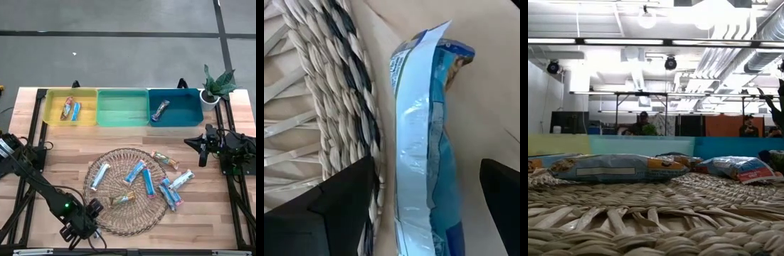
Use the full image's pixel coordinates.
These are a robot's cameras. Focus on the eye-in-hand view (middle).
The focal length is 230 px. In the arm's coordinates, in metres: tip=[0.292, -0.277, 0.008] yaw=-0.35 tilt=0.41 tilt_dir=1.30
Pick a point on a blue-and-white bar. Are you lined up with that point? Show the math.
Blue-and-white bar: pixel (422, 156)
Spot straight below the gripper: (432, 170)
Error right in the image ≈ -0.005 m
Error up in the image ≈ 0.008 m
Image right, in the arm's axes = (cos(yaw), sin(yaw)) = (cos(-0.35), sin(-0.35)) = (0.939, -0.343)
Image up, in the arm's axes = (-sin(yaw), cos(yaw)) = (0.343, 0.939)
Move = error right · image right + error up · image up = -0.005 · (0.939, -0.343) + 0.008 · (0.343, 0.939) = (-0.002, 0.009) m
Goal = tip + move = (0.292, -0.277) + (-0.002, 0.009) = (0.290, -0.268) m
Length of the move = √((-0.002)² + 0.009²) = 0.009 m
Lined up (within 0.02 m)? 0.009 < 0.02, so yes
